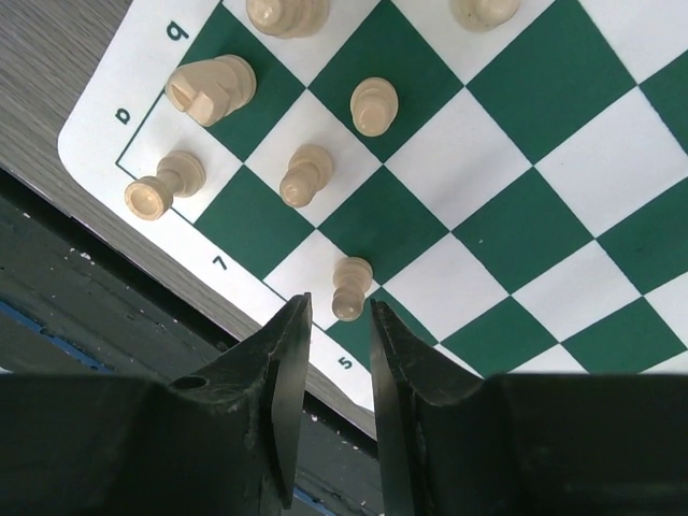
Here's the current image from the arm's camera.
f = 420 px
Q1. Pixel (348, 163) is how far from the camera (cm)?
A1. 15.3 cm

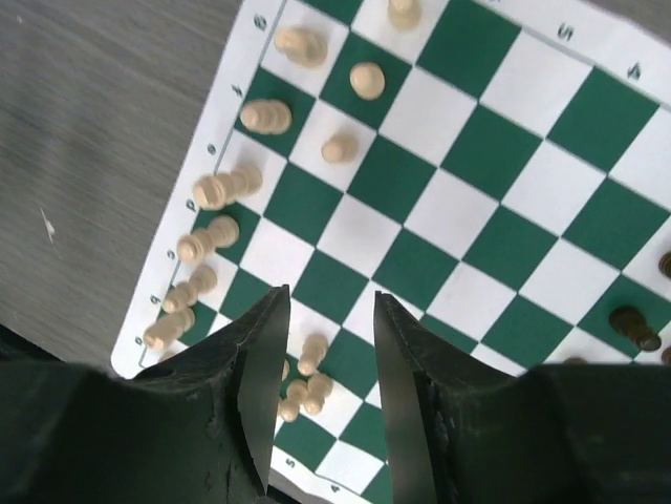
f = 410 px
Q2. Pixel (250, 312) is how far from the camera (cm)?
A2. 11.7 cm

